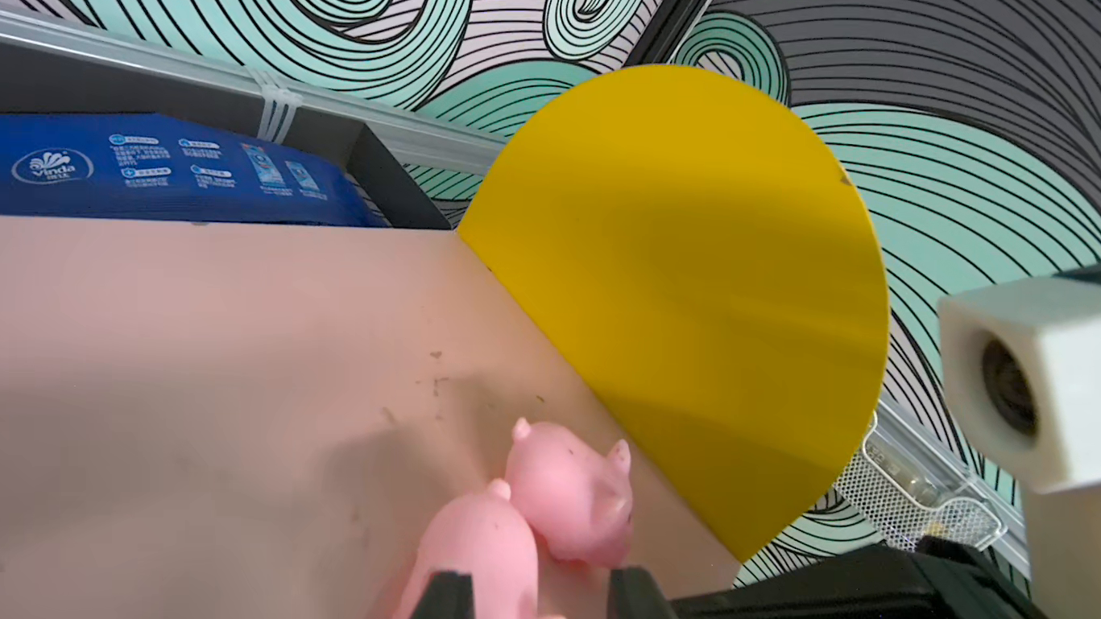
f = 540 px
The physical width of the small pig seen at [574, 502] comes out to 4.1 centimetres.
